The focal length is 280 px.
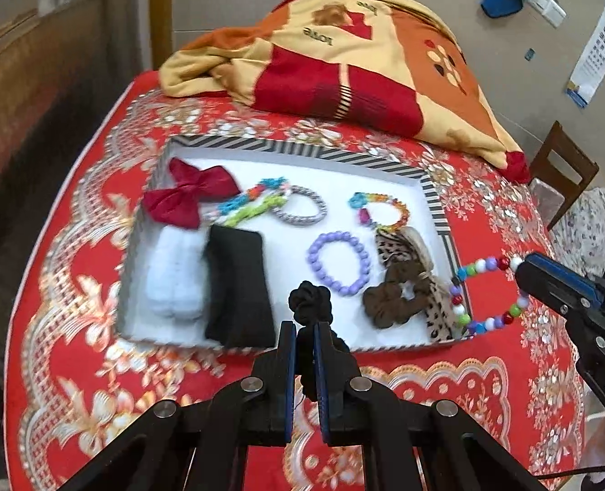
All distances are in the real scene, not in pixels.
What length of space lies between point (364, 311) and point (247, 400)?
20.7cm

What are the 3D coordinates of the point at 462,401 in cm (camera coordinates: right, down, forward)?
(17.3, 16.5, 23.2)

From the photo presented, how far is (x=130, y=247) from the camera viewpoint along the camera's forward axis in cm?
20.8

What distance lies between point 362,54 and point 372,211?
0.31m

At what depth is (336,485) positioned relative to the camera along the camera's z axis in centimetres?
17.3

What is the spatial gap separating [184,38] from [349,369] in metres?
0.86

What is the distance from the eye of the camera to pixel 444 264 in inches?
11.67

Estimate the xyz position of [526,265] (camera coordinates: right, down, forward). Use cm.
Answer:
(12.6, 0.8, 12.0)

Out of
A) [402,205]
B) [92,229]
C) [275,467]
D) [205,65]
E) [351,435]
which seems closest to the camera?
[351,435]

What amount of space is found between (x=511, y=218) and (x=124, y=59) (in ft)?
2.90

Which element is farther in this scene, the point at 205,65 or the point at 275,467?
the point at 205,65

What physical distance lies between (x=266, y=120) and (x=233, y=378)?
0.34 m

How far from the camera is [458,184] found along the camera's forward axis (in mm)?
413

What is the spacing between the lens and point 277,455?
0.591 feet

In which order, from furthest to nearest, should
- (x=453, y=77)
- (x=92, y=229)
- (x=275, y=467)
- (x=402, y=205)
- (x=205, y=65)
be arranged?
(x=453, y=77), (x=205, y=65), (x=402, y=205), (x=92, y=229), (x=275, y=467)

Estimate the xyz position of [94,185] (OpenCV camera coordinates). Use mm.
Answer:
(-251, -77, 266)

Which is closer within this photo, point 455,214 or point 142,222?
point 142,222

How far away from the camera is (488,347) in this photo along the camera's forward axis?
10.67 inches

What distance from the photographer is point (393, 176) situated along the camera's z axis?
352 mm

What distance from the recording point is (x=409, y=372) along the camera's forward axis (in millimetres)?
238

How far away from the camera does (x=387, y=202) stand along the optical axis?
0.34 metres

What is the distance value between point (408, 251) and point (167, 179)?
0.878 feet

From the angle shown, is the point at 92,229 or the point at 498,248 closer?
the point at 92,229
